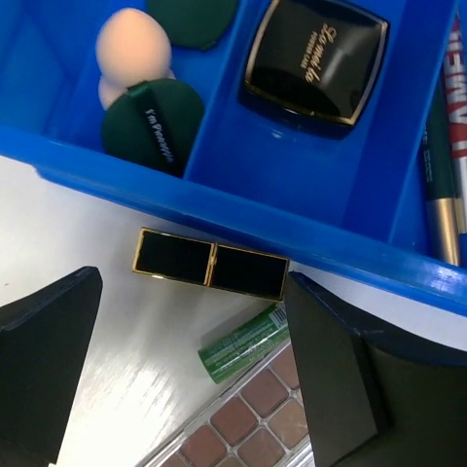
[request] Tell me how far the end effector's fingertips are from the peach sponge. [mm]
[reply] about 106 millimeters
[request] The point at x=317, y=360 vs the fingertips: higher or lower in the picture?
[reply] lower
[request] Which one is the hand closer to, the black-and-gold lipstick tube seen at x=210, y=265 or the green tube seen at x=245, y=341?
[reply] the black-and-gold lipstick tube
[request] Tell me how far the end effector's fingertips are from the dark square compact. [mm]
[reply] about 131 millimeters
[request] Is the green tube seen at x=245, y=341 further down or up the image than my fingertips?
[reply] down
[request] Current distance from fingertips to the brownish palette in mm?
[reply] about 98 millimeters
